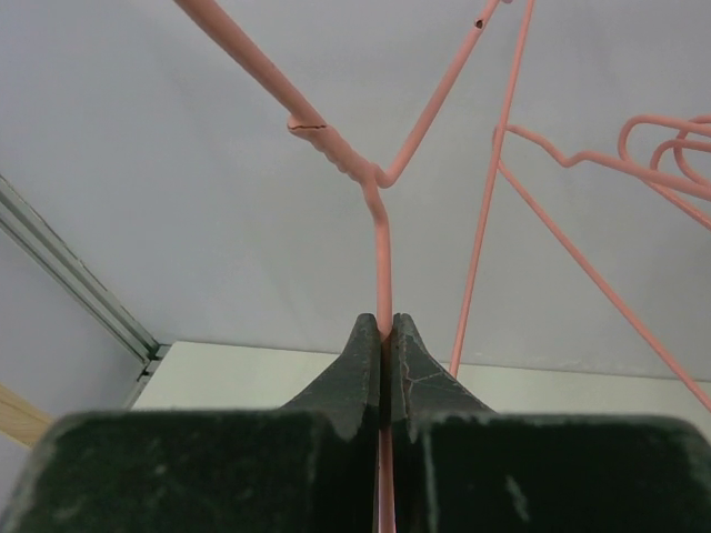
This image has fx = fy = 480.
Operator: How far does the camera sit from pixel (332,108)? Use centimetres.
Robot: Roughly 42.0 cm
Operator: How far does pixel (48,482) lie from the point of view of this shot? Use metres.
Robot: Roughly 0.034 m
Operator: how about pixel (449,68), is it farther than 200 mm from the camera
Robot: Yes
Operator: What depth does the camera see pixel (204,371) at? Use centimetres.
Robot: Roughly 75.6 cm
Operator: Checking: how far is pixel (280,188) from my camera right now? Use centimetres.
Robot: Roughly 50.7 cm
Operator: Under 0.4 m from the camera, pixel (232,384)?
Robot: No
